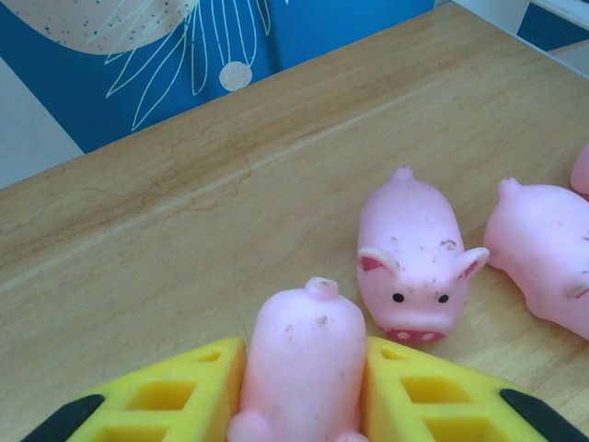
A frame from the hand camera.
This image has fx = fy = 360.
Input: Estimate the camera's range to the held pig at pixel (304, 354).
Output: 7.4 centimetres
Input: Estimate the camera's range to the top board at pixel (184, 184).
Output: 15.2 centimetres
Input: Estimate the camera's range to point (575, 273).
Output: 8.7 centimetres
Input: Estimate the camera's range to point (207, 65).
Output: 36.7 centimetres
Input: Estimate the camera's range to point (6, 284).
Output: 13.5 centimetres
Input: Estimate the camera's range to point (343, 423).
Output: 7.4 centimetres
